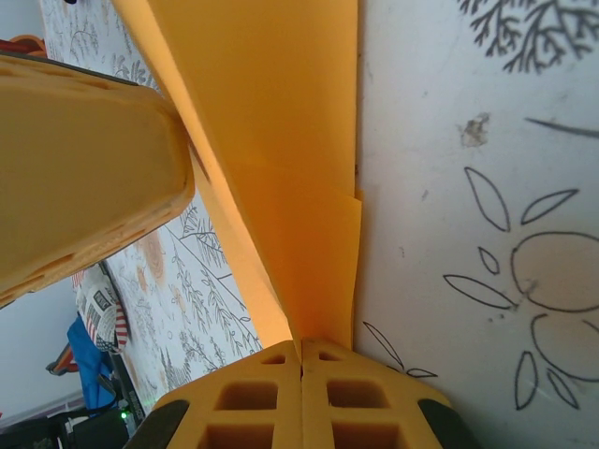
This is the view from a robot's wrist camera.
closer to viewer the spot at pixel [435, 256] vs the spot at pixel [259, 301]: The spot at pixel [435, 256].
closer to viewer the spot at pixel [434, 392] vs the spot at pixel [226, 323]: The spot at pixel [434, 392].
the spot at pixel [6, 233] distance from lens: 5.4cm.
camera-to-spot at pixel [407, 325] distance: 7.0cm.
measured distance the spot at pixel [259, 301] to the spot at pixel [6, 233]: 7.3cm.
